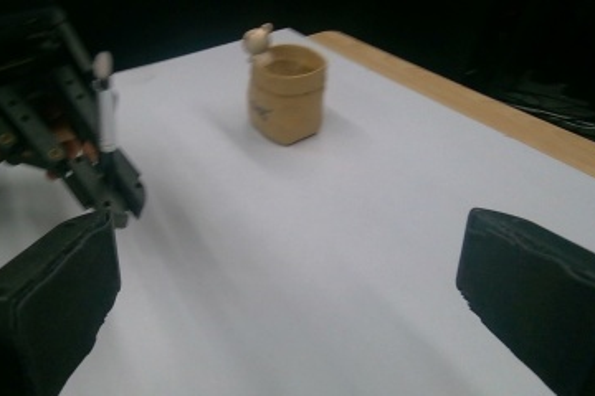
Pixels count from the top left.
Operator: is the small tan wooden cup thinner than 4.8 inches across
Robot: Yes.
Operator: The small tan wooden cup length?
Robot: Around 4.1 inches.
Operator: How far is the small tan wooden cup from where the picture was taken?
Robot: Around 12.7 inches.
